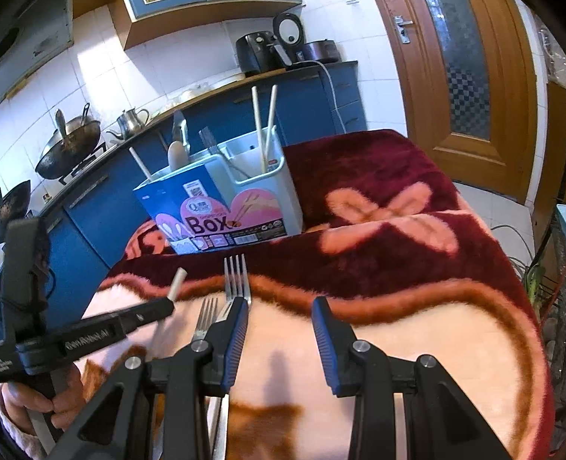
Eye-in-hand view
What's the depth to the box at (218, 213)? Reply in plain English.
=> The depth at the box at (218, 213) is 238 millimeters.
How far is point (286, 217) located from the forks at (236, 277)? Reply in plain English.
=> A string stretched from point (286, 217) to the forks at (236, 277) would measure 86 millimeters.
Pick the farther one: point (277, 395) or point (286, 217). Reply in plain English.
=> Of point (277, 395) and point (286, 217), the one sitting further away is point (286, 217).
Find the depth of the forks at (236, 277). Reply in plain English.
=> Measured from the camera, the forks at (236, 277) are 212 millimeters away.
